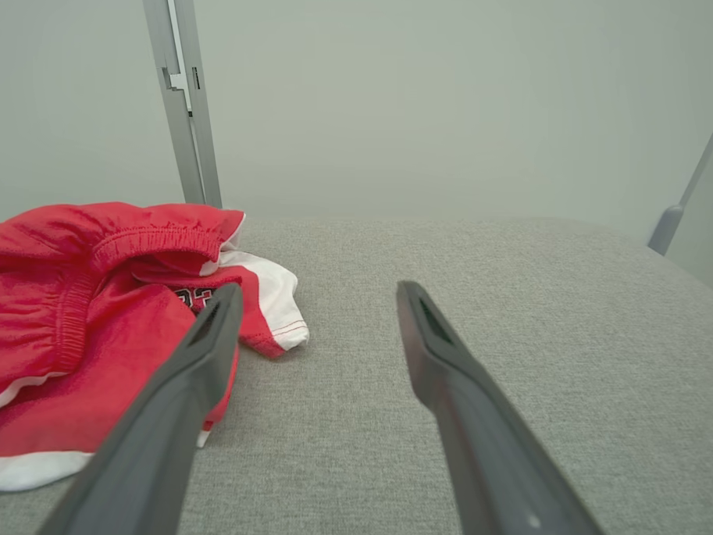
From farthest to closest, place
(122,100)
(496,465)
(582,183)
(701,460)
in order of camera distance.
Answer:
(582,183) → (122,100) → (701,460) → (496,465)

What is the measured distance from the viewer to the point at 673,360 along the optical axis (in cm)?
27.9

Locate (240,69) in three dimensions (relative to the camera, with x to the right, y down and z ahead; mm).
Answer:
(-195, -336, 630)

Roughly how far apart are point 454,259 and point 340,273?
11.1 cm

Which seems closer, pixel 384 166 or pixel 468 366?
pixel 468 366

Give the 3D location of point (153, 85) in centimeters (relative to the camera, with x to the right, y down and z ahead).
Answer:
(-35.1, -31.8, 62.4)

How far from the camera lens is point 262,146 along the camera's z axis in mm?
701

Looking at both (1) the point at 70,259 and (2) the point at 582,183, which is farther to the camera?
(2) the point at 582,183

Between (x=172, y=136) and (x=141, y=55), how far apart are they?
0.457 feet

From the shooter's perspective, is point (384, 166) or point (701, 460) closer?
point (701, 460)

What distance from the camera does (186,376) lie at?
7.3 cm

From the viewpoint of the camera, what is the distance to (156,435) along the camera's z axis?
6.1 centimetres

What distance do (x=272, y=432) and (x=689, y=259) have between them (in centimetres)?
110.9

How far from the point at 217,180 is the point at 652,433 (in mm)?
710

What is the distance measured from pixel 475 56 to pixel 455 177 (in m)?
0.210

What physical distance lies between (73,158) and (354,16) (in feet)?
1.886

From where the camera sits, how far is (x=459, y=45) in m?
0.654

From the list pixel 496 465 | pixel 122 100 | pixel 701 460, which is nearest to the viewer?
pixel 496 465

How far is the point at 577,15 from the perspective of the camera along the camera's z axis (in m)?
0.652

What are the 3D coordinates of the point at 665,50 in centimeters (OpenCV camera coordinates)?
(52.3, -36.9, 69.6)

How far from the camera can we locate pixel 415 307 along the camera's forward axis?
9.9 centimetres

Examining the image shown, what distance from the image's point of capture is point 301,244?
1.244 ft

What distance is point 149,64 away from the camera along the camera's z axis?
1.992 ft
